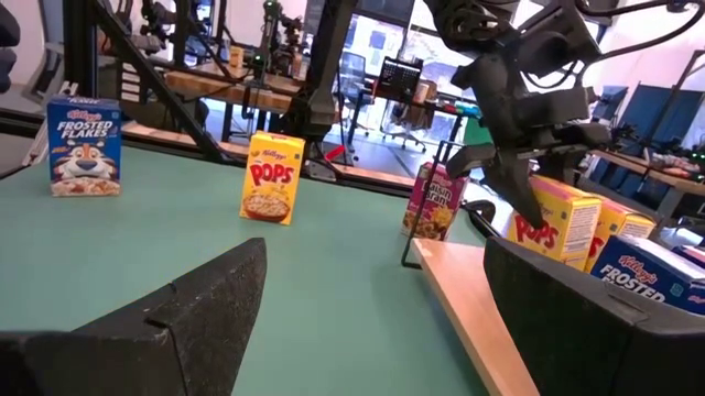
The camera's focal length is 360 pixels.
what is distance between point (x=685, y=101) and point (x=648, y=154)
[1] 1.26 m
[2] 0.58 m
[3] 2.74 m
[4] 0.27 m
Answer: [2] 0.58 m
camera to point (x=485, y=304) distance pls
[1] 0.23 m
[2] 0.41 m
Answer: [2] 0.41 m
depth from camera for point (x=498, y=138)
[1] 0.22 m
[2] 0.40 m
[3] 0.73 m
Answer: [2] 0.40 m
